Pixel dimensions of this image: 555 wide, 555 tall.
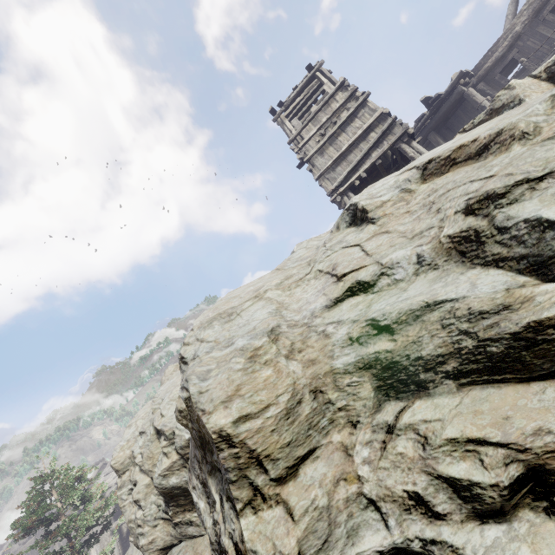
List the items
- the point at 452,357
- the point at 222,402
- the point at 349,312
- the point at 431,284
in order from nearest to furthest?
the point at 452,357 < the point at 222,402 < the point at 431,284 < the point at 349,312

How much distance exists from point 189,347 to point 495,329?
321 centimetres

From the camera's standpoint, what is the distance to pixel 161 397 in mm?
7746

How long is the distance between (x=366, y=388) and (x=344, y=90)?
13155mm

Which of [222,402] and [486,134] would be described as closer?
[222,402]

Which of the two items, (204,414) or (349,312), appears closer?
(204,414)

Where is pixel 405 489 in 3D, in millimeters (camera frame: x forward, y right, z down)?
(2037, 939, 1556)

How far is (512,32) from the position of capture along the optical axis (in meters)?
13.1

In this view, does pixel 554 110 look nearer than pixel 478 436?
No

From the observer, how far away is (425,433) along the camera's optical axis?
2.10 meters

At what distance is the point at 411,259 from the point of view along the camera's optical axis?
2.80m

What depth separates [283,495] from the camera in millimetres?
2240

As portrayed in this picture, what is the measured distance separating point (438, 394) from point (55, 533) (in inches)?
693

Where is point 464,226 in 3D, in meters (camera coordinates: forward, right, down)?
(2.51, 1.69, -0.46)

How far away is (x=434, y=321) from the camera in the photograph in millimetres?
2223

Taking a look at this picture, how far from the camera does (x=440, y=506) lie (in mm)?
1935

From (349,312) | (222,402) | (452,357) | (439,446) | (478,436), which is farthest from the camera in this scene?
(349,312)

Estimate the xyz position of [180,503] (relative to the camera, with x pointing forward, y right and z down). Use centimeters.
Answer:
(621, -216, 506)

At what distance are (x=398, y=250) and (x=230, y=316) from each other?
7.38ft

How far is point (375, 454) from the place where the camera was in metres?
2.24

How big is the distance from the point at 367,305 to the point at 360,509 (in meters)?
1.67

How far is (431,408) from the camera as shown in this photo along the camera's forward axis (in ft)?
7.23

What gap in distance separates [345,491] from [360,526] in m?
0.22
